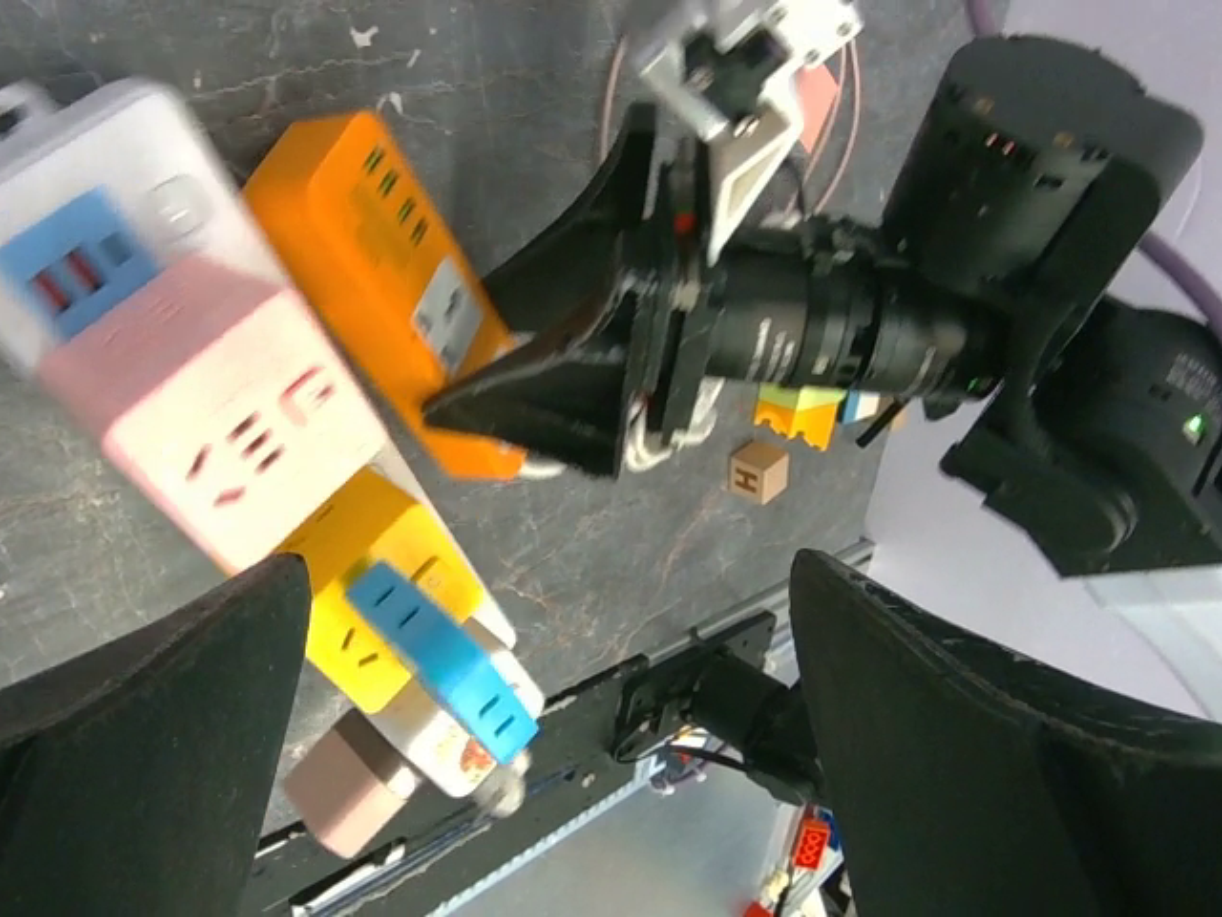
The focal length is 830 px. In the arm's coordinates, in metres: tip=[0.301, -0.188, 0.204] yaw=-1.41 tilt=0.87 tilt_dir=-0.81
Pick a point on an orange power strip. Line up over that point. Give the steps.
Orange power strip: pixel (338, 201)
Where the gripper would land: (269, 414)
Gap right in the image ≈ 0.057 m
Gap up in the image ≈ 0.043 m
Image right, in the arm's axes = (cos(yaw), sin(yaw)) = (cos(-1.41), sin(-1.41)) = (0.160, -0.987)
Image up, in the arm's axes = (-sin(yaw), cos(yaw)) = (0.987, 0.160)
Move = gap right × image right + gap up × image up = 0.057 × (0.160, -0.987) + 0.043 × (0.987, 0.160) = (0.052, -0.049) m
Goal = tip + move = (0.301, -0.188) + (0.052, -0.049) = (0.353, -0.237) m
Length of the move = √(0.052² + (-0.049)²) = 0.071 m
Already lined up (within 0.02 m)? 0.071 ≥ 0.02, so no
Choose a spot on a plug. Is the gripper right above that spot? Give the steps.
Plug: pixel (445, 658)
Where the gripper would land: (269, 414)
Gap right in the image ≈ 0.027 m
Gap up in the image ≈ -0.077 m
Image right, in the arm's axes = (cos(yaw), sin(yaw)) = (cos(-1.41), sin(-1.41)) = (0.160, -0.987)
Image up, in the arm's axes = (-sin(yaw), cos(yaw)) = (0.987, 0.160)
Move = gap right × image right + gap up × image up = 0.027 × (0.160, -0.987) + (-0.077) × (0.987, 0.160) = (-0.072, -0.039) m
Goal = tip + move = (0.301, -0.188) + (-0.072, -0.039) = (0.229, -0.227) m
Length of the move = √((-0.072)² + (-0.039)²) = 0.082 m
Lined up (within 0.02 m)? 0.082 ≥ 0.02, so no
